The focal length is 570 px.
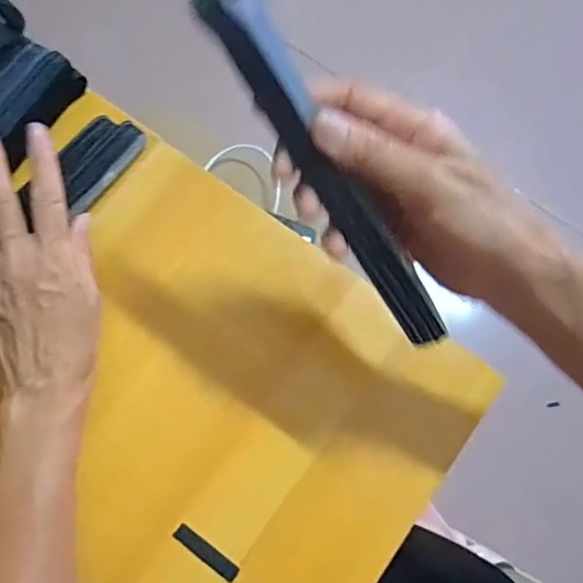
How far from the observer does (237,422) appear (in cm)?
38.3

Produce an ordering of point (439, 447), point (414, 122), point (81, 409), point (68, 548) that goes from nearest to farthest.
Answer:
1. point (414, 122)
2. point (68, 548)
3. point (81, 409)
4. point (439, 447)

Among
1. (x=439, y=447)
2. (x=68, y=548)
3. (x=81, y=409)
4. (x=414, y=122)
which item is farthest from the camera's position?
(x=439, y=447)

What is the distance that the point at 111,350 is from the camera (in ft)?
1.25

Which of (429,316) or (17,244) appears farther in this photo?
(17,244)

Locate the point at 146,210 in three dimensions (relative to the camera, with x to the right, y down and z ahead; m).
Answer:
(-0.104, -0.057, 0.405)

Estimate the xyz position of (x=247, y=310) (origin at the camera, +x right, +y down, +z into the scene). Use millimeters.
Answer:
(-31, 14, 399)

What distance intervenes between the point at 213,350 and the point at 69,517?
13.8 cm

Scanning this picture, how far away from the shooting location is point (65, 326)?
33.9 centimetres

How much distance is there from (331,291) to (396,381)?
0.08 m

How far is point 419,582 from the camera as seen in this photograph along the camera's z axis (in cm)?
49.6

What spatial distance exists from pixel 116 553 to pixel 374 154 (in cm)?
28.4

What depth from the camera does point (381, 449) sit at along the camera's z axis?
0.38 m

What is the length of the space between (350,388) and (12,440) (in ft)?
0.70

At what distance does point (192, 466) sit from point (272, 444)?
0.06m

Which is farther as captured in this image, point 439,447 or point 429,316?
point 439,447

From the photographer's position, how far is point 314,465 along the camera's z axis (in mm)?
377

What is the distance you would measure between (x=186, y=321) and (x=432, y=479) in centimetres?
19.3

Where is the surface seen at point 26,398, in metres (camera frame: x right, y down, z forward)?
(-0.156, 0.063, 0.324)

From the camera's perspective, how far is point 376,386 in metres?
0.39

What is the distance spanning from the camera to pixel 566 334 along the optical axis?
0.29 meters

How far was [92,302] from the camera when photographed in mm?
361

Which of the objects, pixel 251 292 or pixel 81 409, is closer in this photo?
pixel 81 409
